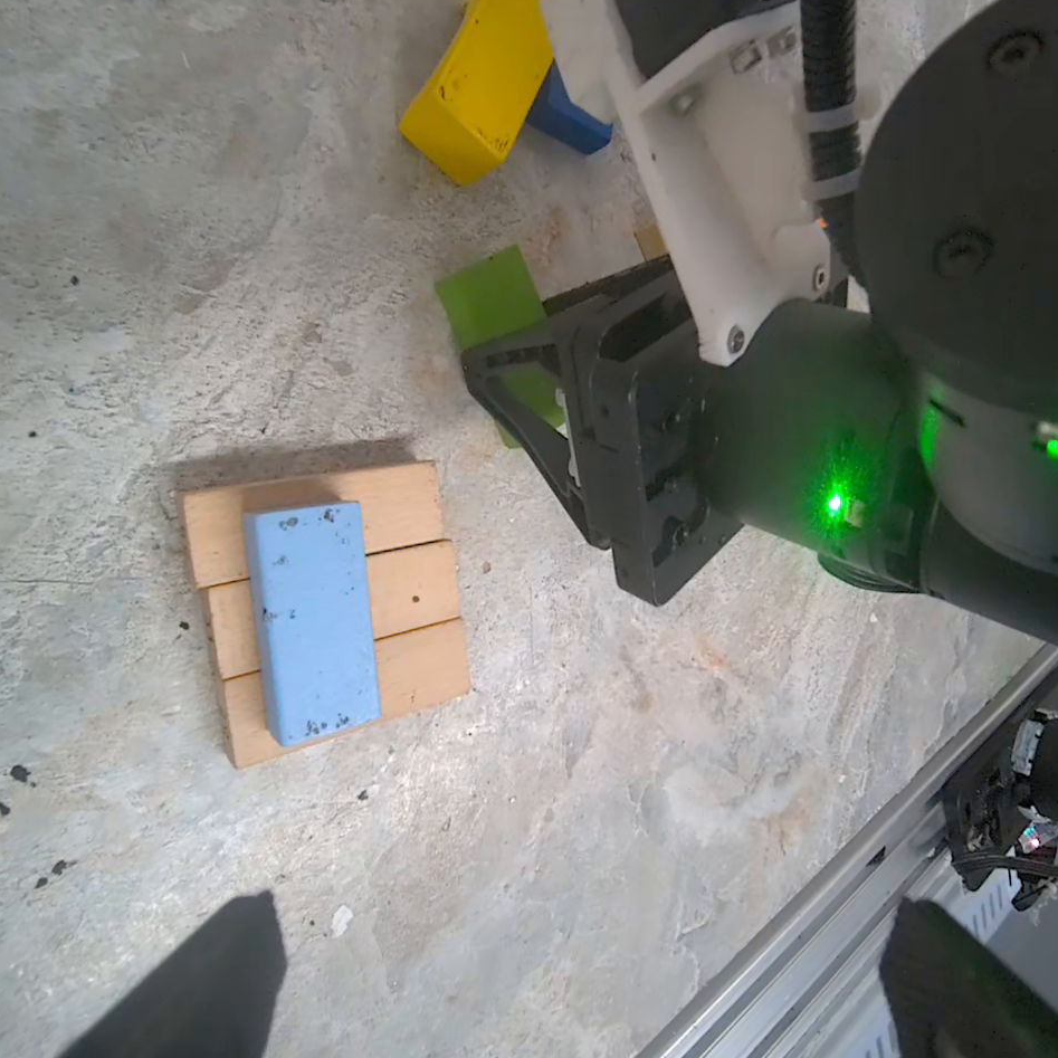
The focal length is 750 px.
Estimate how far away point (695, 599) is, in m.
0.337
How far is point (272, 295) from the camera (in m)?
0.227
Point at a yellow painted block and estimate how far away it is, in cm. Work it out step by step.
Location: (463, 121)
Endpoints: (449, 48), (535, 96)
Size in the image = sqrt((535 - 449)^2 + (96 - 48)^2) = 98 px
Real size ≈ 3.0 cm
Distance from the camera = focal length * real size / size in the image = 750 * 3.0 / 98 = 23.0 cm
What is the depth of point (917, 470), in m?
0.154
